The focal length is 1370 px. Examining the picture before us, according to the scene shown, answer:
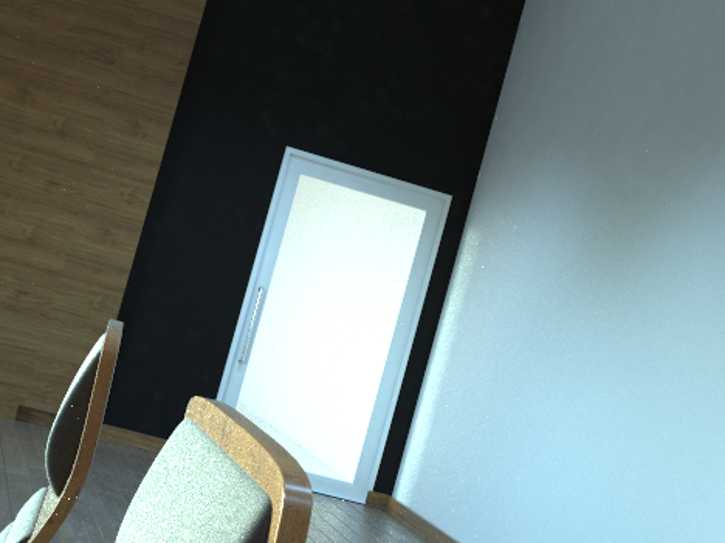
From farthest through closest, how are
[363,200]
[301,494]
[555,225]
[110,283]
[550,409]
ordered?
[363,200] → [110,283] → [555,225] → [550,409] → [301,494]

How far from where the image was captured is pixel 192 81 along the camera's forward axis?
885 centimetres

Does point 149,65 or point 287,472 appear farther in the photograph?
point 149,65

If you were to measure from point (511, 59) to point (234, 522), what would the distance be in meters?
8.76

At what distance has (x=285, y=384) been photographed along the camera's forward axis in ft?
30.0

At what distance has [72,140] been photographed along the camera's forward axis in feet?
28.0

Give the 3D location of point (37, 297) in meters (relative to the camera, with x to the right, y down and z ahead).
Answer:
(-2.04, 0.17, 8.54)

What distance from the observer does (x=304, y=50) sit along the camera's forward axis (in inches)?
356

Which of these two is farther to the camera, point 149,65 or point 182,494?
point 149,65

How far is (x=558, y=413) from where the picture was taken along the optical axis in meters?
7.37

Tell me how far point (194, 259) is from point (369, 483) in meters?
1.92

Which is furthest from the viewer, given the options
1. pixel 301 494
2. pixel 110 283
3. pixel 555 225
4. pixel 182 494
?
pixel 110 283

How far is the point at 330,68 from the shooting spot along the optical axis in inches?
358

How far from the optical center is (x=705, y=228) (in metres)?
6.46

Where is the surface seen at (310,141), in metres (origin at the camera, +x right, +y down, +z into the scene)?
(-0.35, -0.86, 9.09)

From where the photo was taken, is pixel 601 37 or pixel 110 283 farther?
pixel 110 283

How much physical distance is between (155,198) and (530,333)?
258cm

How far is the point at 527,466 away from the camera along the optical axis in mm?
7548

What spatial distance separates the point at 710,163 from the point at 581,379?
4.42 feet

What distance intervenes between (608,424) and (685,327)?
71cm

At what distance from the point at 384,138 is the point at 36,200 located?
2.36 metres

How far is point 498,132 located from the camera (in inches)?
366

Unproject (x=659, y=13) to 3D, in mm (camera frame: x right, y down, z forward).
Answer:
(1596, -1399, 7494)
